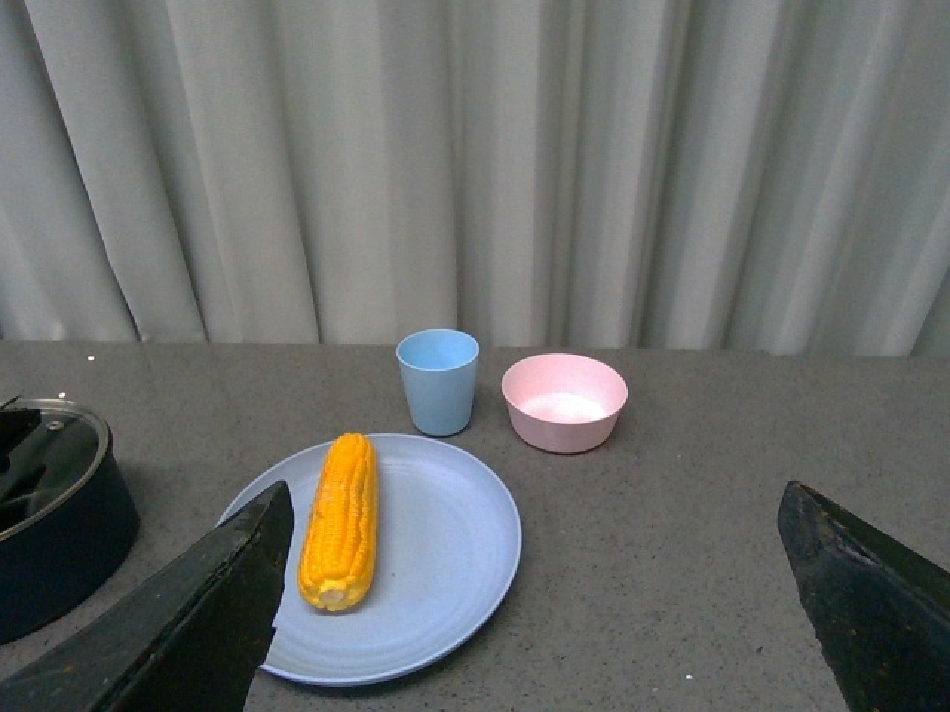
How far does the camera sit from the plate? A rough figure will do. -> 0.47 m
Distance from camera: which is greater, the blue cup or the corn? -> the blue cup
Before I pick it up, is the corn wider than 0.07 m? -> no
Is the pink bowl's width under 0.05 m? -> no
